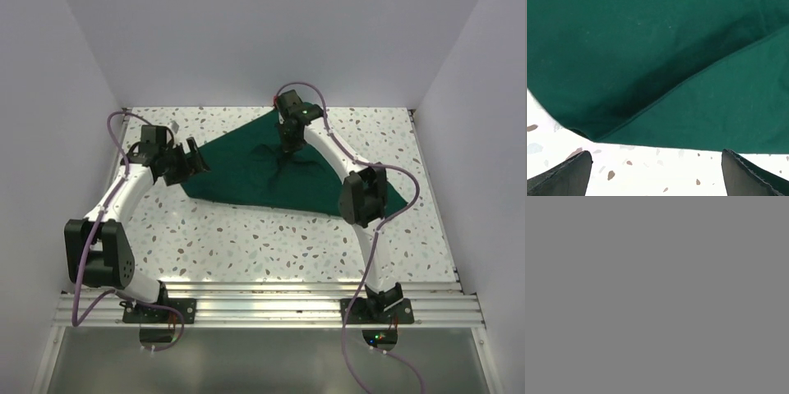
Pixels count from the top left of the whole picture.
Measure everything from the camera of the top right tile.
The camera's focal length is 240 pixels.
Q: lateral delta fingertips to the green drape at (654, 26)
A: left 7mm
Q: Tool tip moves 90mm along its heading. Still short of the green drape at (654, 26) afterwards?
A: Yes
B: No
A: A
